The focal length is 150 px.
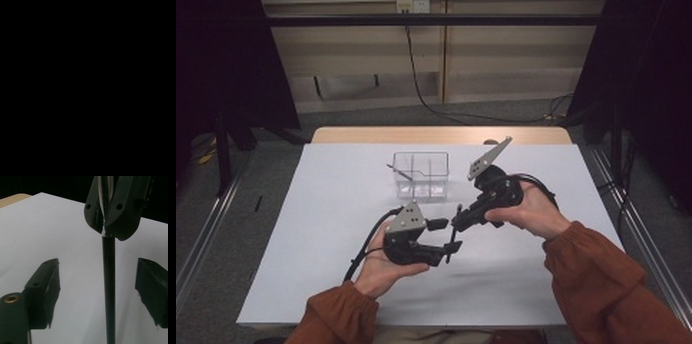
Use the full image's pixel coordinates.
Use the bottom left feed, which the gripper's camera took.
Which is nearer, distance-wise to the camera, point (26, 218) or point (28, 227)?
point (28, 227)

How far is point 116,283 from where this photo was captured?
246 mm

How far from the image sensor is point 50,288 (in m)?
0.076

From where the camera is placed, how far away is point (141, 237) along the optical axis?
0.367 metres

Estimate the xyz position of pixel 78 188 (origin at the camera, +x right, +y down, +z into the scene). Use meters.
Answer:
(-0.037, -0.494, 1.053)

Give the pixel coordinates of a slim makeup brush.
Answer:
(109, 291)

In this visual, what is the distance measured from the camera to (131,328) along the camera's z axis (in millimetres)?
189

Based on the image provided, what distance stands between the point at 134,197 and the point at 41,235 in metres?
0.282

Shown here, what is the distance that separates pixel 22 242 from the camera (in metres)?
0.308

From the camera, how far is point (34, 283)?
0.227 feet

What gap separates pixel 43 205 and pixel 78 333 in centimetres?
39.8

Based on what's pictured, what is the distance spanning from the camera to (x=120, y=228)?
0.078 metres

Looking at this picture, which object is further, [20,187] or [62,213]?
[20,187]

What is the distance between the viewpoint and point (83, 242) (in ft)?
1.079

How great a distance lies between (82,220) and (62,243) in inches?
4.83

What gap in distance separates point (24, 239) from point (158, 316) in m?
0.299

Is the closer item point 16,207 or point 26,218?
point 26,218

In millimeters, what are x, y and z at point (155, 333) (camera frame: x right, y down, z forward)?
(88, 90, 186)
